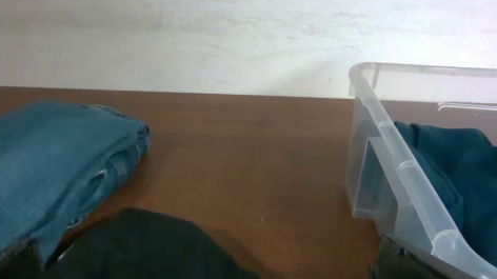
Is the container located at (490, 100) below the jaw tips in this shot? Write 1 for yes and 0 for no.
0.
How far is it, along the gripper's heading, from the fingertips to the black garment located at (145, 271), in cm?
10.5cm.
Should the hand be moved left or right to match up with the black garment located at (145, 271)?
Left.
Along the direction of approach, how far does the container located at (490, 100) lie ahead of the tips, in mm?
259mm.
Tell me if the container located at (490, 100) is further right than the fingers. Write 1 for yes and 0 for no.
1
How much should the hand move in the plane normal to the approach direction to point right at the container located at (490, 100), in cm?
Right 28.8cm and down 5.1cm.
